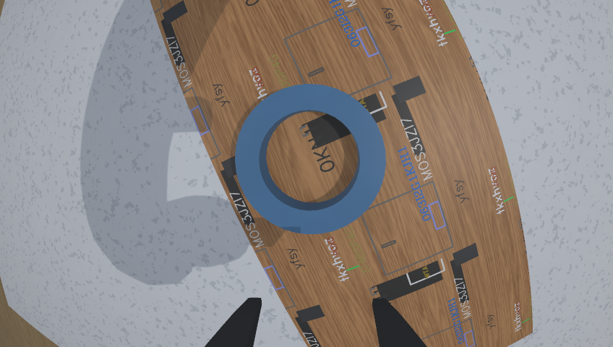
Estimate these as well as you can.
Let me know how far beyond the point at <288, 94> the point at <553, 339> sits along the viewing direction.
3.5 centimetres.
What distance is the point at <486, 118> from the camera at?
22.5 centimetres.
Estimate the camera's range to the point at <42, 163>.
28.4 centimetres.
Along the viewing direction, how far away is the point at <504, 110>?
22.3 centimetres.
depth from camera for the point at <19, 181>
29.6 centimetres.
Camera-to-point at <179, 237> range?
27.4 centimetres.
